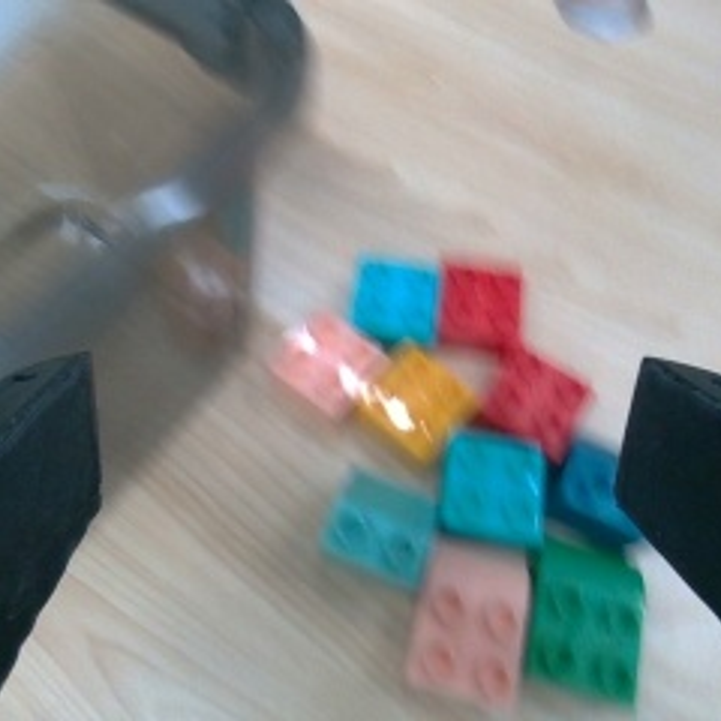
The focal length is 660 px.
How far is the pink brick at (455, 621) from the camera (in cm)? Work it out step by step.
Real size ≈ 3.3 cm
Endpoints: (415, 615), (524, 634)
Size in the image = √((524 − 415)² + (634 − 615)²) = 111 px
Depth = focal length × real size ÷ size in the image = 660 × 3.3 ÷ 111 = 19.6 cm
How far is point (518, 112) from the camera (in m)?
0.314
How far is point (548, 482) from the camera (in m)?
0.223
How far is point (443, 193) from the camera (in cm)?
29.3
